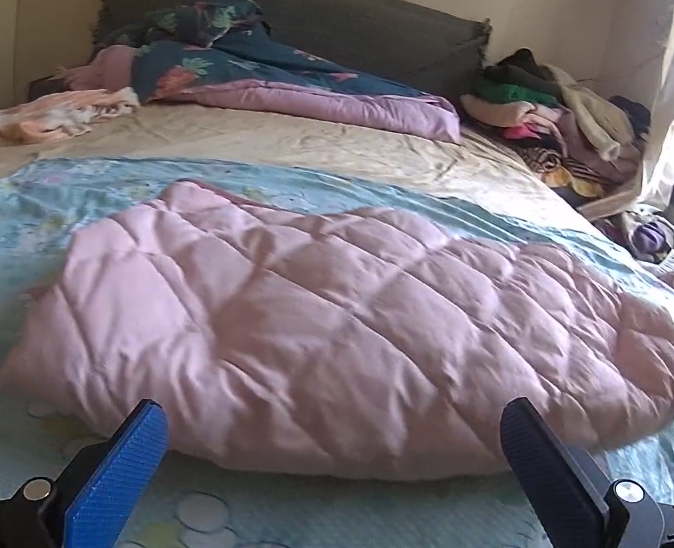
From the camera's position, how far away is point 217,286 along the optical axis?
0.859ft

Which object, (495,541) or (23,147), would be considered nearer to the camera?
(495,541)

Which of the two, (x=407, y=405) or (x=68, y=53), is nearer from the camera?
(x=407, y=405)

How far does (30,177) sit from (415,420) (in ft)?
2.475

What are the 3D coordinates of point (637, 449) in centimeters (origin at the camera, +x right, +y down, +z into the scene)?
(31.2, 17.6, 31.0)

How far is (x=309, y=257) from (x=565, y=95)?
6.775 feet

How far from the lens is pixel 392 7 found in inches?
74.32

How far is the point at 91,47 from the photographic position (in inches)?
73.11

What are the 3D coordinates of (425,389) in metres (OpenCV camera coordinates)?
(0.051, 0.065, 0.223)

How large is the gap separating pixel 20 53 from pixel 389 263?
2.923m

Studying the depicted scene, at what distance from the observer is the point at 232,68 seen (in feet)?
4.164

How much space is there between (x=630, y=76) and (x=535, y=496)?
2755mm

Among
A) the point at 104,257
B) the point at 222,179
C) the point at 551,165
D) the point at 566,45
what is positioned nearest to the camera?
the point at 104,257

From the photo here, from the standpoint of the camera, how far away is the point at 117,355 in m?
0.186

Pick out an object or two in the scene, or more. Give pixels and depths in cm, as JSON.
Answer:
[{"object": "pink quilted jacket", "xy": [332, 328], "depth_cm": 23.4}, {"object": "bed", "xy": [266, 141], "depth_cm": 96.9}]

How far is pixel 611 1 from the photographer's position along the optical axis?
6.295ft

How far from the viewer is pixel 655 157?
1.466 metres

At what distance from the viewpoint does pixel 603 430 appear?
24.1cm
